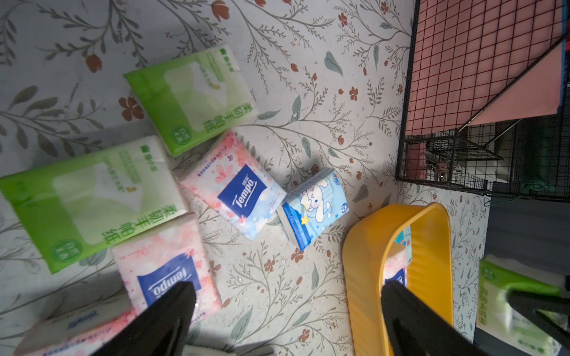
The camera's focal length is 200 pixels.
### Bucketing x into two bins where bin 0 is the right half, which does the pink packet at pixel x=163, y=257 fall in, column 1 or column 0?
column 1

### If the two objects were slid sideways until they lined up along the camera's line of sight, which would be blocked from view, the pink packet at pixel x=163, y=257 or the pale blue packet at pixel x=313, y=205?
the pale blue packet

### If the pale blue packet at pixel x=313, y=205 and the pink packet at pixel x=163, y=257 exchange spots in this image, where does the pink packet at pixel x=163, y=257 sit relative to the pale blue packet at pixel x=313, y=205, left or right?
right

### If the robot must leave behind whichever item appears nearer the top of the photo, which of the green packet at pixel x=90, y=200 or the pink packet at pixel x=163, y=257 does it take?
the pink packet

### Would a small move of the gripper to the camera's left take it farther from the green packet at pixel x=90, y=200?
no

### If the green packet at pixel x=90, y=200 tows the pale blue packet at pixel x=313, y=205 behind it, which way is the pair heading in the image, left or right?
left

